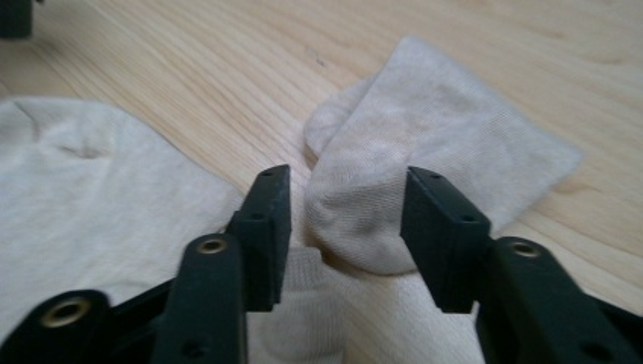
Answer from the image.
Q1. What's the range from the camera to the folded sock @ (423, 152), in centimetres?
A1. 12.1 cm from the camera.

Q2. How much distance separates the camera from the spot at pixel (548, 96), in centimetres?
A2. 16.8 cm or so.

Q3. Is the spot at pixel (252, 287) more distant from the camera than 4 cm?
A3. yes

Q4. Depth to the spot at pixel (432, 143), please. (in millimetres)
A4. The camera is 127 mm from the spot at pixel (432, 143).

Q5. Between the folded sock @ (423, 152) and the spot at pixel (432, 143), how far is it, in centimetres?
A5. roughly 0.9 cm

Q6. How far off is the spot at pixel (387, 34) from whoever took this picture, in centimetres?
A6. 19.0 cm, roughly.

